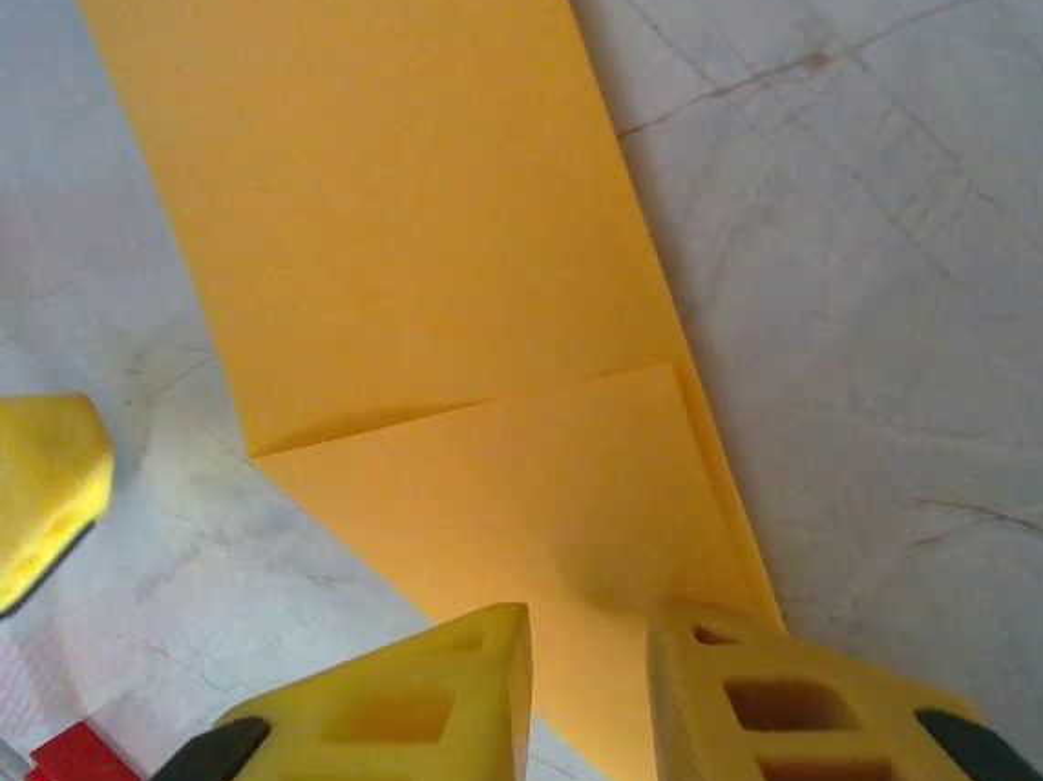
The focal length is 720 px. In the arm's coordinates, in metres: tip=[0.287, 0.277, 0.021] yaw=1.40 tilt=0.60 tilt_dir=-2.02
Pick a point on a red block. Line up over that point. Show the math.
Red block: at (79, 770)
Where the gripper would land: (614, 614)
Offset right in the picture ~ -0.242 m
Offset up in the picture ~ -0.168 m
Picture right, in the arm's axes = (cos(yaw), sin(yaw)) = (cos(1.40), sin(1.40)) = (0.170, 0.985)
Picture up, in the arm's axes = (-sin(yaw), cos(yaw)) = (-0.985, 0.170)
Move = offset right * picture right + offset up * picture up = -0.242 * (0.170, 0.985) + (-0.168) * (-0.985, 0.170) = (0.124, -0.267) m
Goal = tip + move = (0.287, 0.277) + (0.124, -0.267) = (0.411, 0.010) m
Distance to move = sqrt(0.124**2 + (-0.267)**2) = 0.294 m
Already lined up (within 0.02 m)? 0.294 >= 0.02, so no
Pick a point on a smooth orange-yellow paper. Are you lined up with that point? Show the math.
Smooth orange-yellow paper: at (368, 112)
Where the gripper would land: (614, 614)
Offset right in the picture ~ -0.037 m
Offset up in the picture ~ 0.066 m
Picture right, in the arm's axes = (cos(yaw), sin(yaw)) = (cos(1.40), sin(1.40)) = (0.170, 0.985)
Picture up, in the arm's axes = (-sin(yaw), cos(yaw)) = (-0.985, 0.170)
Move = offset right * picture right + offset up * picture up = -0.037 * (0.170, 0.985) + 0.066 * (-0.985, 0.170) = (-0.071, -0.025) m
Goal = tip + move = (0.287, 0.277) + (-0.071, -0.025) = (0.216, 0.252) m
Distance to move = sqrt((-0.071)**2 + (-0.025)**2) = 0.075 m
Lined up (within 0.02 m)? 0.075 >= 0.02, so no
